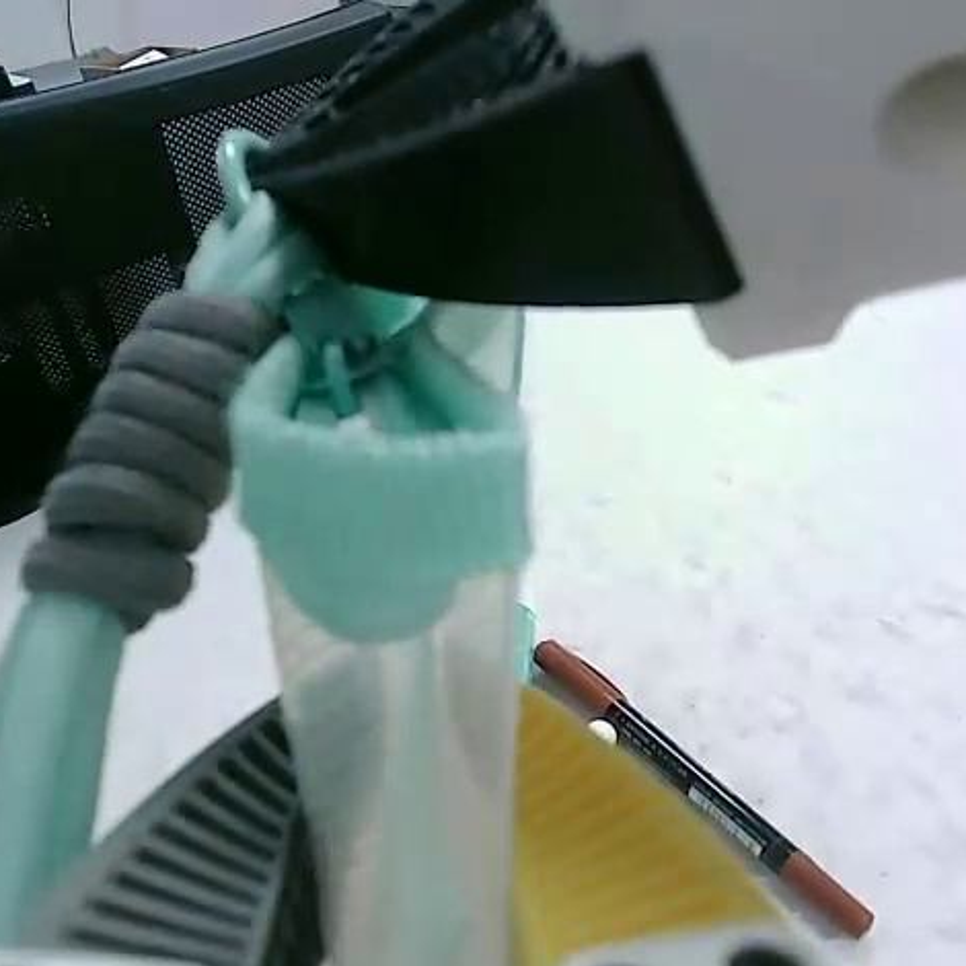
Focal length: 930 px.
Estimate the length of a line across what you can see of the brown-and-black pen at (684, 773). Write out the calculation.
Physical size ≈ 14.1 cm
Opposite edges: (539, 644), (865, 933)
Size in pixels = sqrt((865 - 539)^2 + (933 - 644)^2) = 436 px
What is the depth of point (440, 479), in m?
0.08
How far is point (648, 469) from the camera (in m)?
0.44
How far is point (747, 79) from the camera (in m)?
0.08
